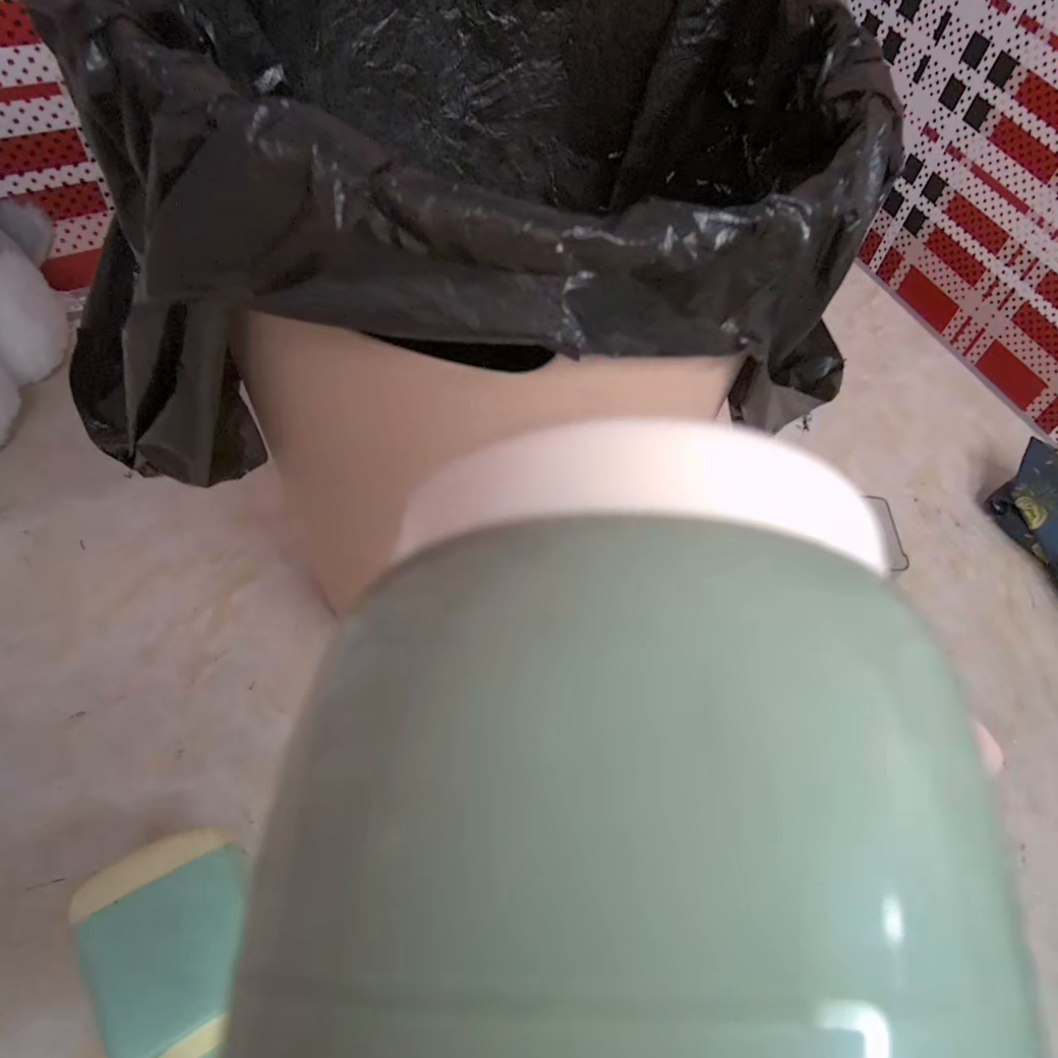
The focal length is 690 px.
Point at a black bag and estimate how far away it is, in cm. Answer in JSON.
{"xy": [574, 161], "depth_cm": 33.0}
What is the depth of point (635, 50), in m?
0.29
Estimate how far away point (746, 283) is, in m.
0.17
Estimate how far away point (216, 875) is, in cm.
25.5
